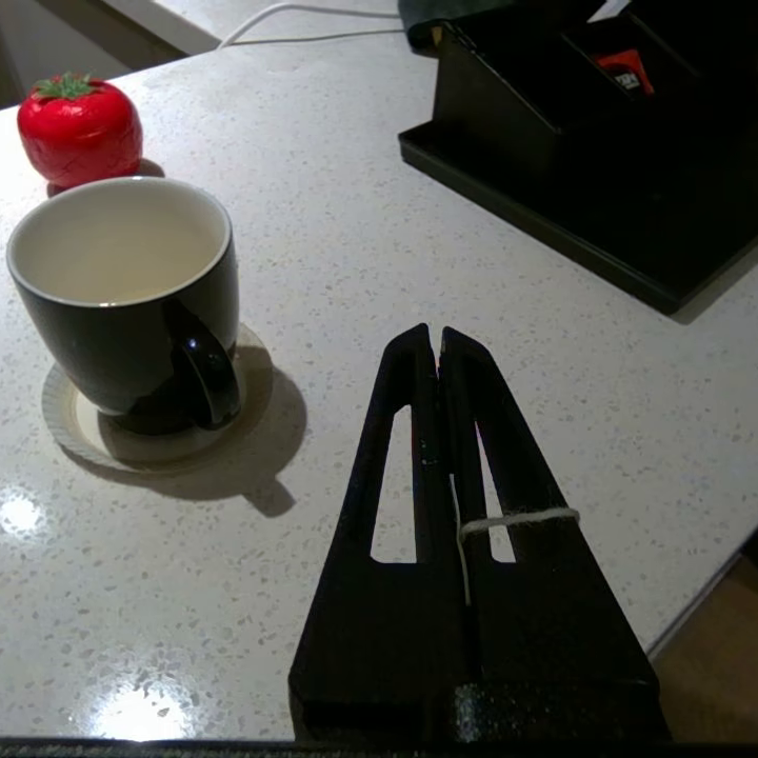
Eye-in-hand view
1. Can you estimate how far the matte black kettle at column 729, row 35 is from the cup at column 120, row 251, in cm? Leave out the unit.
45.3
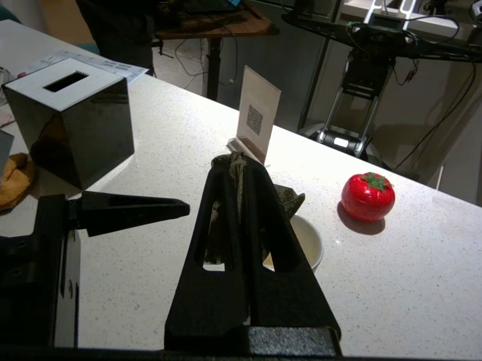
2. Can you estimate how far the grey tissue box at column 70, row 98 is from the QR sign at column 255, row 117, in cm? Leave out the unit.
31.2
